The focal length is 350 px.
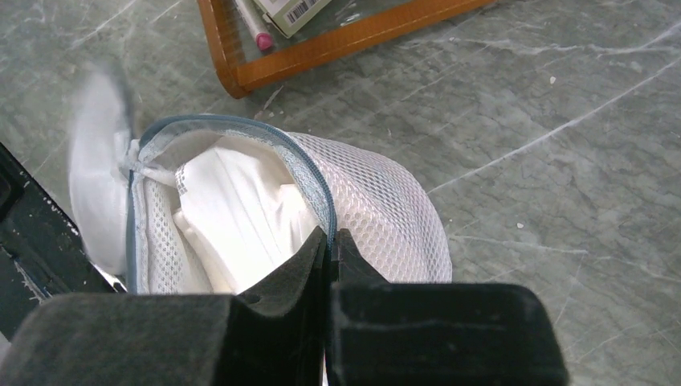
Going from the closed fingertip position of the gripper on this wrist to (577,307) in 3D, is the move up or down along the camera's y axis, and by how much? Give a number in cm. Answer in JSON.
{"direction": "down", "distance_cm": 6.2}

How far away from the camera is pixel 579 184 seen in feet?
0.80

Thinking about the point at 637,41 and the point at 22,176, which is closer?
the point at 637,41

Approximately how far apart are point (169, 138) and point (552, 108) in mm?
256

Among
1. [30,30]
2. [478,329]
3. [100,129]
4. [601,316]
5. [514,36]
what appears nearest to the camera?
[478,329]

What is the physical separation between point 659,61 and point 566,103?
66 mm

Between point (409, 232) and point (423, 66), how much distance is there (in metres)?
0.15

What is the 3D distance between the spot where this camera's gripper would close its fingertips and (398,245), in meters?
0.04

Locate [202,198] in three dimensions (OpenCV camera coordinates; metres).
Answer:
(-0.081, 0.004, 0.196)

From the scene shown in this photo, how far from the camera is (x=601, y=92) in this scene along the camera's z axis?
24.6 cm

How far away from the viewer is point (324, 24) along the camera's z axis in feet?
0.91

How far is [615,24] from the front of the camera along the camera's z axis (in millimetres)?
247

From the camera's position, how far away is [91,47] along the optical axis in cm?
32.7

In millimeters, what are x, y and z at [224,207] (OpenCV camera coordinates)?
(-67, 9, 190)

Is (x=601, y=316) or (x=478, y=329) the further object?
(x=601, y=316)

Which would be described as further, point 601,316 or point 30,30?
point 30,30

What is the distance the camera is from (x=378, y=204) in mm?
171

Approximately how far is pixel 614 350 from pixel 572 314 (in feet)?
0.11

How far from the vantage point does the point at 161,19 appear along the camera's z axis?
1.035 ft

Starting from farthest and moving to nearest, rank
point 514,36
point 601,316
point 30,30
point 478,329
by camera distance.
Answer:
point 30,30 > point 514,36 > point 601,316 > point 478,329

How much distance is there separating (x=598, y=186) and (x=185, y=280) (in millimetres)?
279

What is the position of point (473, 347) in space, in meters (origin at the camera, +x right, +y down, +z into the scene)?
(0.011, 0.014, 0.030)

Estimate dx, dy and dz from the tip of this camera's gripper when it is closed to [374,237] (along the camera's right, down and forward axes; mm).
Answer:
(19, 3, 13)

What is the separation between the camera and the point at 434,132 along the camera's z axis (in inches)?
10.42

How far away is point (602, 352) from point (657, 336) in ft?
0.12

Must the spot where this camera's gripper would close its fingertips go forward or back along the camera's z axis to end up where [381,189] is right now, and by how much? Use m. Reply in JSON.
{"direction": "forward", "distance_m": 0.029}

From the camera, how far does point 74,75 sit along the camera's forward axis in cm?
32.9
